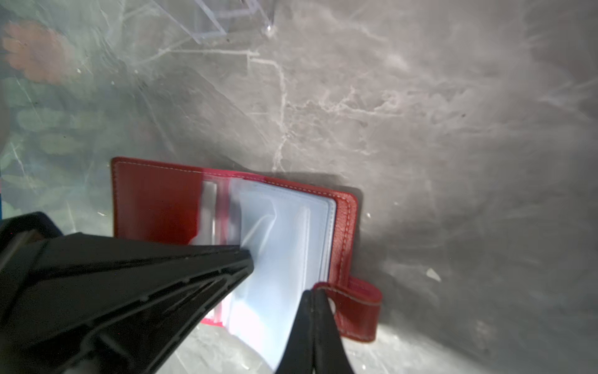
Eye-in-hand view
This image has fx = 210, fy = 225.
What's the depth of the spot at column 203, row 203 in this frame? 14.6 cm
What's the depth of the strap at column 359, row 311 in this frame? 10.3 cm
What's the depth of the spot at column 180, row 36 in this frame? 15.4 cm
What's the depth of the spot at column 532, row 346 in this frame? 8.1 cm
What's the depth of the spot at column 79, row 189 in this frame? 23.9 cm
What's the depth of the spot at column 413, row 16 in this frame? 9.1 cm
